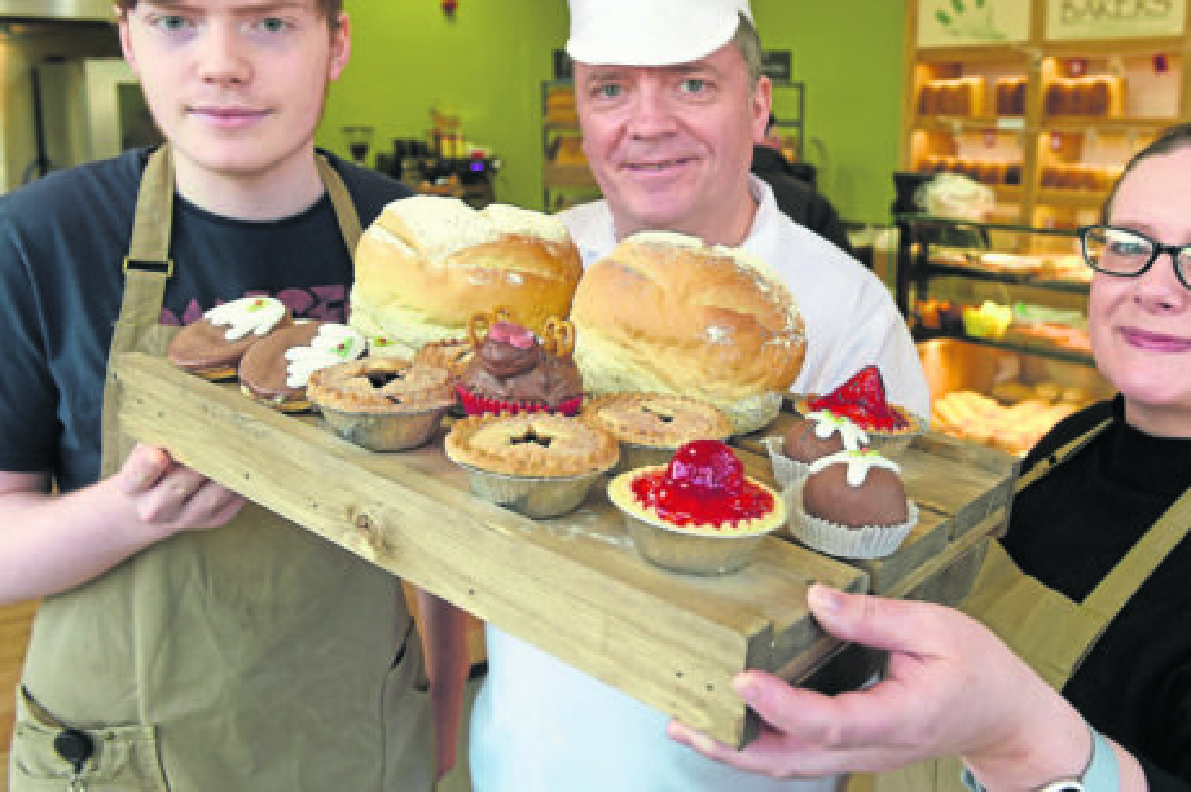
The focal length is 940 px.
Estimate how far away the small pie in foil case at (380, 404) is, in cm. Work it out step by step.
Edge pixels: (307, 396), (455, 396)
Actual size ≈ 15.4 cm
Size in the image = 455 - 307 = 148 px
Depth = focal length * actual size / size in the image = 940 * 15.4 / 148 = 97.8 cm
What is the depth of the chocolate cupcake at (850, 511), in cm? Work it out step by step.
Edge pixels: (786, 508), (917, 508)
Actual size ≈ 11.5 cm
Size in the image = 917 - 786 = 131 px
Depth = focal length * actual size / size in the image = 940 * 11.5 / 131 = 82.5 cm
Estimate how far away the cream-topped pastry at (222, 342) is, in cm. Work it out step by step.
Edge pixels: (187, 371), (268, 295)
Actual size ≈ 14.0 cm
Size in the image = sqrt((268 - 187)^2 + (371 - 295)^2) = 111 px
Depth = focal length * actual size / size in the image = 940 * 14.0 / 111 = 118.6 cm
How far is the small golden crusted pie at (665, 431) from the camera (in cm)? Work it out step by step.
Edge pixels: (582, 412), (732, 434)
Actual size ≈ 15.3 cm
Size in the image = sqrt((732 - 582)^2 + (434 - 412)^2) = 152 px
Depth = focal length * actual size / size in the image = 940 * 15.3 / 152 = 94.6 cm
